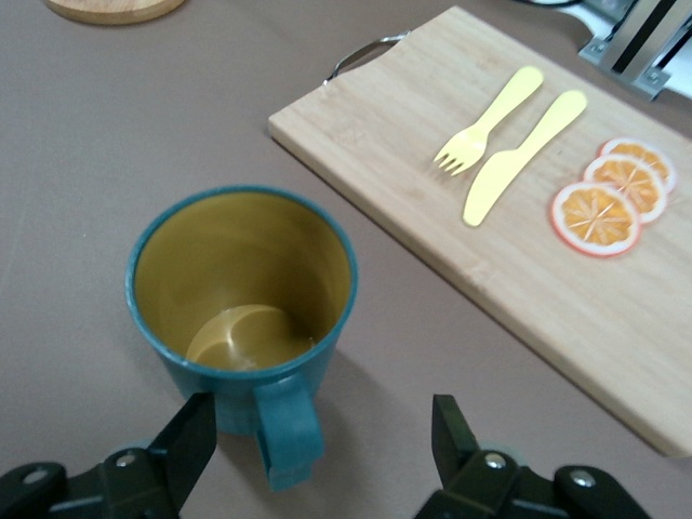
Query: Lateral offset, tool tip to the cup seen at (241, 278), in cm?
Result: Left by 4.7 cm
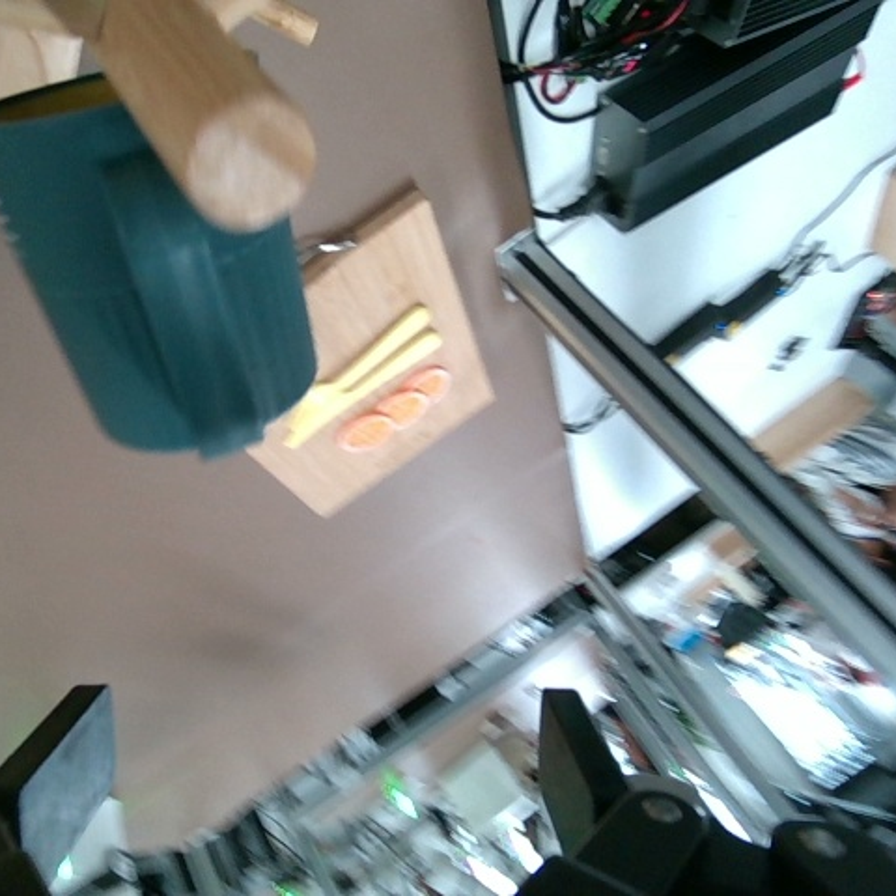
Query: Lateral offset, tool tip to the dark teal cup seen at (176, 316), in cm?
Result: Left by 3.0 cm
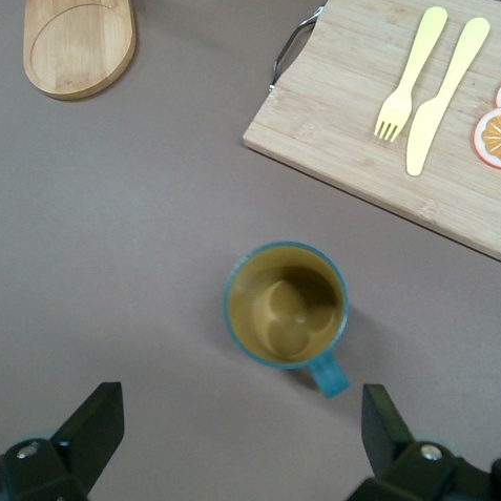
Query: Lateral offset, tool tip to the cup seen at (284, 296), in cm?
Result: Right by 2.4 cm
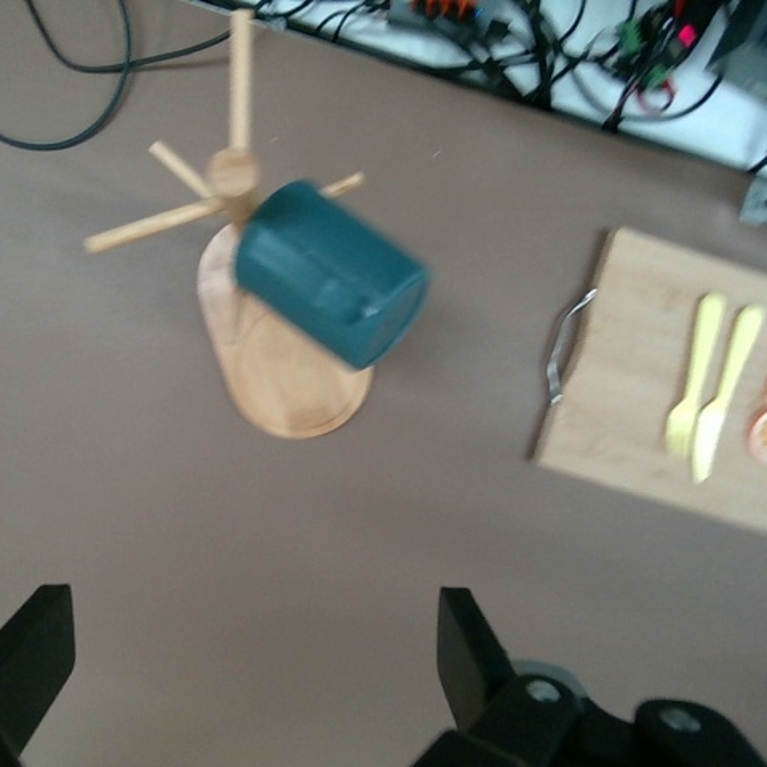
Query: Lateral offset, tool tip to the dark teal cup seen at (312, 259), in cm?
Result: Right by 2.0 cm
